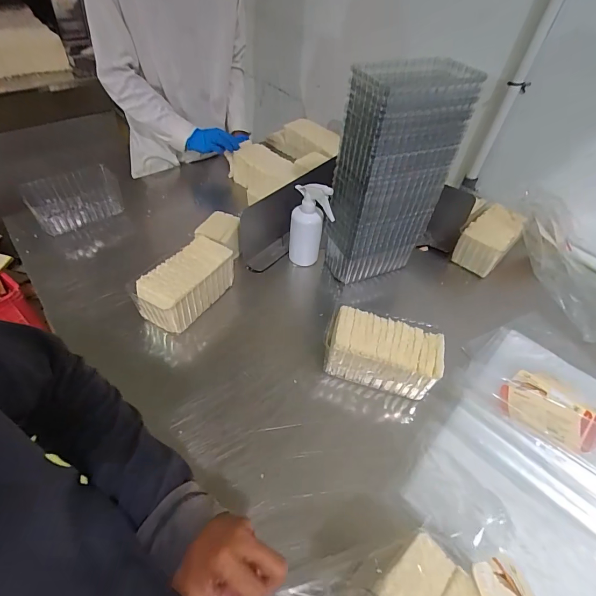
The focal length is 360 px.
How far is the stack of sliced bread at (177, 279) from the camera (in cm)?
75.5
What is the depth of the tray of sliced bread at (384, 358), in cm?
67.1
